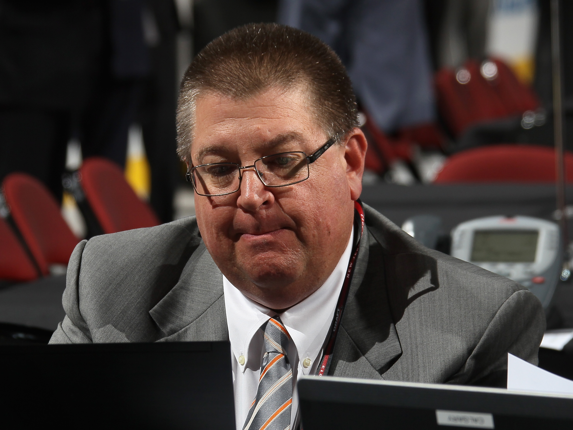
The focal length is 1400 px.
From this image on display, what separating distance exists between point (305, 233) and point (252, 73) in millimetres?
272

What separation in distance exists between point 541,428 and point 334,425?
241 mm

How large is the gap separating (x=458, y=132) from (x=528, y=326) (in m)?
10.5

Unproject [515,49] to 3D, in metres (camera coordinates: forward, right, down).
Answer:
(18.73, 3.06, -2.20)

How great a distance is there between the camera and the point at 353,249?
2630 millimetres

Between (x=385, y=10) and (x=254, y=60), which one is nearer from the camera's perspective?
(x=254, y=60)

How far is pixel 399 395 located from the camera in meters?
1.47

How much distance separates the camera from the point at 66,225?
590cm

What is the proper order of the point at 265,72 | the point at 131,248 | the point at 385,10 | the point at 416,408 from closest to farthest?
the point at 416,408 → the point at 265,72 → the point at 131,248 → the point at 385,10

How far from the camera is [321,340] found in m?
2.44

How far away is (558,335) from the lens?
9.67 ft

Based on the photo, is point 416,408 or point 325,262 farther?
point 325,262

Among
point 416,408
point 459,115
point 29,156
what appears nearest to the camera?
point 416,408

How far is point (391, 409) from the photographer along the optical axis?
1.47 m

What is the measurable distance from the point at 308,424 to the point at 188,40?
10.9m

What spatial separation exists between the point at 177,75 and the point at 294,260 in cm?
814

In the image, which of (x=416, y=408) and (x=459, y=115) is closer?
(x=416, y=408)

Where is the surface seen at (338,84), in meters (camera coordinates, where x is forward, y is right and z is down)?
(2.37, 0.09, -0.22)

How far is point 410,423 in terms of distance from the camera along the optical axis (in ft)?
4.79

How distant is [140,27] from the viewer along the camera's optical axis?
322 inches

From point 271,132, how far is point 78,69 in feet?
17.9

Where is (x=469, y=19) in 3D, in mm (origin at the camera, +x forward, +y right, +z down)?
(19481, 2540, -2713)

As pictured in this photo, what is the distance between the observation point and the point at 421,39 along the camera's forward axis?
35.0ft
